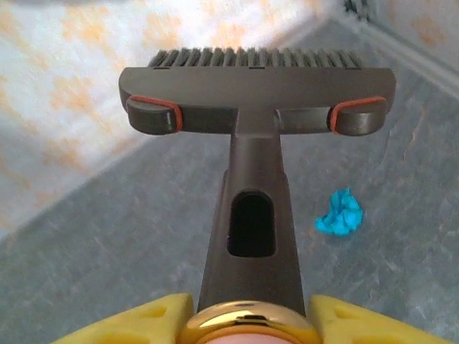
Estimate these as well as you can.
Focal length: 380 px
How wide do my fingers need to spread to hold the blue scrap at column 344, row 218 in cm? 3.2 cm
